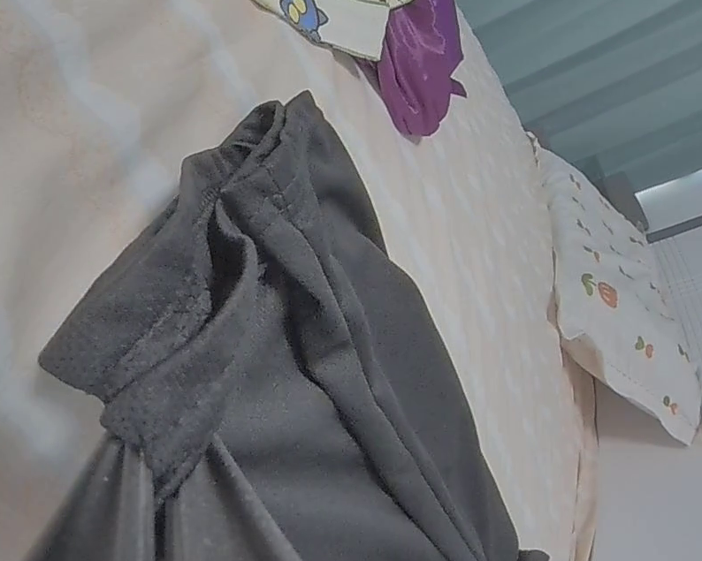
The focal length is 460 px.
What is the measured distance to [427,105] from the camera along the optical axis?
0.346m

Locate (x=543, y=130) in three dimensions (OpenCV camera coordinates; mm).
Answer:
(692, -482, 1600)

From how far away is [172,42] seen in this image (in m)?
0.159

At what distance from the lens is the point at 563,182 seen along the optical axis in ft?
3.590

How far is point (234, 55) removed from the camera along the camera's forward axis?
194mm

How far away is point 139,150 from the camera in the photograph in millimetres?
134

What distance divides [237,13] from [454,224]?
264 millimetres

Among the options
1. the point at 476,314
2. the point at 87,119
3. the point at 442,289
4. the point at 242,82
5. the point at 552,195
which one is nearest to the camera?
the point at 87,119

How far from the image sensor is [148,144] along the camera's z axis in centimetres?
13.9

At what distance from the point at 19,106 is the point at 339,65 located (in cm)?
23.3

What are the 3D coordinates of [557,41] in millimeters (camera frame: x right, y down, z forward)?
(710, -706, 1391)

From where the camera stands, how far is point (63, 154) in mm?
109

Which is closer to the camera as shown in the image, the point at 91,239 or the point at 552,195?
the point at 91,239

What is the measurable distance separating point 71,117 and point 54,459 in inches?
3.89

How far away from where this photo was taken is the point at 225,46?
0.189m

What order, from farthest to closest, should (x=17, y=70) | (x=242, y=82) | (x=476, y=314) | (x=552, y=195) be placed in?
(x=552, y=195)
(x=476, y=314)
(x=242, y=82)
(x=17, y=70)

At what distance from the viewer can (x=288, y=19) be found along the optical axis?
24.3 cm

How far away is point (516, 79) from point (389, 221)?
1.467m

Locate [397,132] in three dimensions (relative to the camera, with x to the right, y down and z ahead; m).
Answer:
(0.039, -0.109, 0.350)

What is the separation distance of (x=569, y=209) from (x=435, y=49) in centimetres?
77.0

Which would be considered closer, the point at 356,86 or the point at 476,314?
the point at 356,86

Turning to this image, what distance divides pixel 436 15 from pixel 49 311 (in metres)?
0.385
